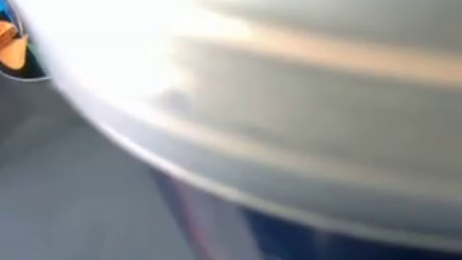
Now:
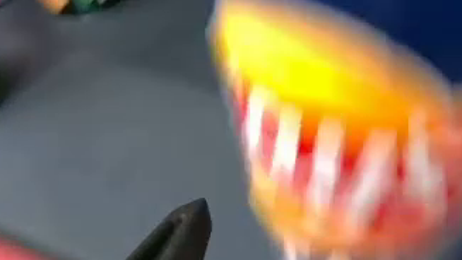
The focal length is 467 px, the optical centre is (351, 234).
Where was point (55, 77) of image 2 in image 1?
[14, 143]
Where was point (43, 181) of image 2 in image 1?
out of view
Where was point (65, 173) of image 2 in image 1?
[25, 254]
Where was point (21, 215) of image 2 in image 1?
out of view
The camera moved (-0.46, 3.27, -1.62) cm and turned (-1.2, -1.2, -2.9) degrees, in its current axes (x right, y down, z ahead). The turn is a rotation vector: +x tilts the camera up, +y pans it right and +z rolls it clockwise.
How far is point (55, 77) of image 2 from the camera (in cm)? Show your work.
Match in image 1: (14, 143)
Lens distortion: small
Without the rotation = (14, 143) rotated by (1.2, 1.2, 2.9) degrees = (32, 118)
Disparity in y = 118 - 77 = 41 px
Pixels from centre = 118 - 234 = -116 px
Depth = (focal length × move down - pixels from centre × move ahead) / disparity = (467 × 3.27 - (-116) × (-1.62)) / 41 = (1527.09 - 187.92) / 41 = 1339.17 / 41 = 32.7 cm
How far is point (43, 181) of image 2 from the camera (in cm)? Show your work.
Match in image 1: out of view, so can't triangulate
Depth ≈ 26.8 cm
